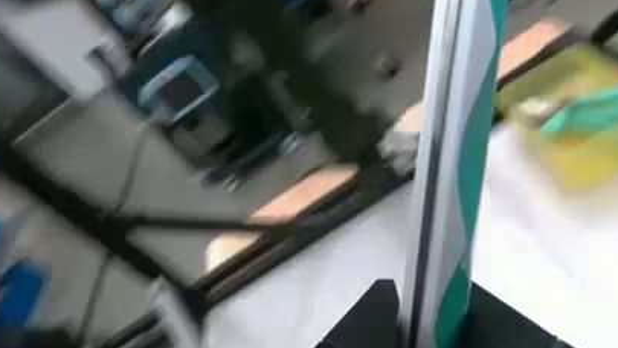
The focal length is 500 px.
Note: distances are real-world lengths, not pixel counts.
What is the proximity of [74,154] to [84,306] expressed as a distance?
248.8cm

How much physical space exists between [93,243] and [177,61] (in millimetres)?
2097

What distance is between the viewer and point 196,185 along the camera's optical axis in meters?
3.406

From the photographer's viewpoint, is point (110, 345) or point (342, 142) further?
point (110, 345)

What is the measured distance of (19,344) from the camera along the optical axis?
0.789 metres

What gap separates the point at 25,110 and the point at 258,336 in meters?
4.759

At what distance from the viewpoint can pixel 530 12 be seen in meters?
2.589

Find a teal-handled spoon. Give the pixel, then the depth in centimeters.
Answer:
[455, 118], 7.8 centimeters

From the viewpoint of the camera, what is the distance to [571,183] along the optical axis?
1.809ft

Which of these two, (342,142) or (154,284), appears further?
(154,284)

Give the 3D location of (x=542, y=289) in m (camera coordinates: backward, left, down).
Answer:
(-0.487, -0.246, 0.121)

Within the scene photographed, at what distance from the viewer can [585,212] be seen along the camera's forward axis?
521 mm

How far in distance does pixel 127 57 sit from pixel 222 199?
0.915 metres

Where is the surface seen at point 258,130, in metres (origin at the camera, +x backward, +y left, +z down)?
(-3.063, 0.292, -0.255)

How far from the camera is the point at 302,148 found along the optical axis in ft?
9.536

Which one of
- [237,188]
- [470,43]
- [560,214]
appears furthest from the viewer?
[237,188]

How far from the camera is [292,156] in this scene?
2925mm

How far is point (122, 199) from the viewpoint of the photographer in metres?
3.973
